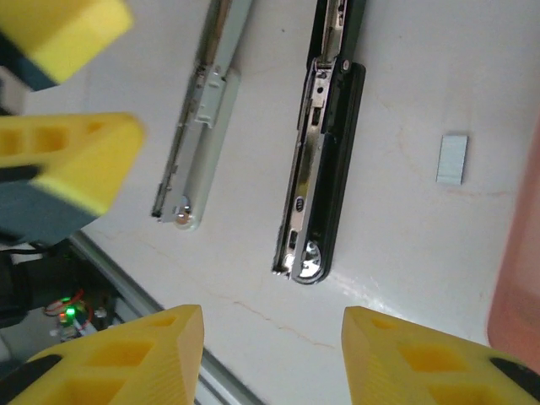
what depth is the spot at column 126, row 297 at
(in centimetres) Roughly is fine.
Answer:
40 cm
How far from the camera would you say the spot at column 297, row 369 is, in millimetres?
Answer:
255 mm
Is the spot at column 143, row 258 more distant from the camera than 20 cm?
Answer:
yes
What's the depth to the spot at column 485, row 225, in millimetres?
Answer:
176 mm
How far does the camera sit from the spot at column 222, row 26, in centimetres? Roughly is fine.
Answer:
24 cm
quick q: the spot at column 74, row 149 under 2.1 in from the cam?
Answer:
no
